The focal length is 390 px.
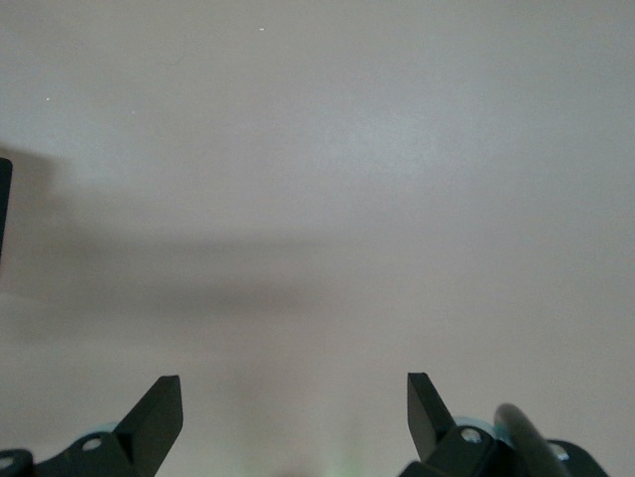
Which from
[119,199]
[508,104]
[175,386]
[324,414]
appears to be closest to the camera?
[175,386]

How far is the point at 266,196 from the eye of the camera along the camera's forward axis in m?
0.63

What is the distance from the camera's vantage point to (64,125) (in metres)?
0.62

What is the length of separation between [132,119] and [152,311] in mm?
324

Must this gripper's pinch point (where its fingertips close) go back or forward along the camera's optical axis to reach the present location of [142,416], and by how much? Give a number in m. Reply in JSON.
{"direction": "back", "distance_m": 0.044}

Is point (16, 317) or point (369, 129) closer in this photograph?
point (369, 129)

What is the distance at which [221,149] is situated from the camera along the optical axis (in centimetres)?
62.2

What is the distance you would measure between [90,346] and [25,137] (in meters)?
0.37

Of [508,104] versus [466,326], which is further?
[466,326]

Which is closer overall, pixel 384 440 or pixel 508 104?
pixel 508 104

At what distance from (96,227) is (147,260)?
0.335ft

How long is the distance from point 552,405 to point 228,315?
59.1 centimetres

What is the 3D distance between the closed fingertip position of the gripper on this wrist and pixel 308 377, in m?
0.55

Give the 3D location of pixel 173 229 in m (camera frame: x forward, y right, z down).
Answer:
(0.645, -0.247, -0.018)

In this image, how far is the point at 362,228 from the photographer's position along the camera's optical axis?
63.4 centimetres

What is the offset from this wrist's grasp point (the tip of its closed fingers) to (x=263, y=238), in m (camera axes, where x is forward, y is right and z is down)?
(0.479, -0.084, -0.062)

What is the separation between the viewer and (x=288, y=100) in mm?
608

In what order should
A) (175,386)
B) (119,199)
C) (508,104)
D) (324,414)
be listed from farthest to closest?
(324,414)
(119,199)
(508,104)
(175,386)

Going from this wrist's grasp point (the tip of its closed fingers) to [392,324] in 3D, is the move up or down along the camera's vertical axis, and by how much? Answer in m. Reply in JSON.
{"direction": "down", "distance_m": 0.085}

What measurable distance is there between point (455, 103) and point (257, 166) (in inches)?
12.98

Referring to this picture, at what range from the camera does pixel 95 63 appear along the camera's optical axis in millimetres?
608

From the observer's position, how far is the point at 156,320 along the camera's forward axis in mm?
671

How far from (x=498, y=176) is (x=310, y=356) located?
43.5 cm

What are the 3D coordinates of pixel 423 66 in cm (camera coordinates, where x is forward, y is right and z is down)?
(59.3, 16.0, -27.0)

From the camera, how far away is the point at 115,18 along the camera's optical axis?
0.60 metres

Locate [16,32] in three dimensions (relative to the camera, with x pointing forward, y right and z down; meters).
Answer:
(0.605, -0.481, -0.328)

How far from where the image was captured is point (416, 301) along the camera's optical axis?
65.0 centimetres
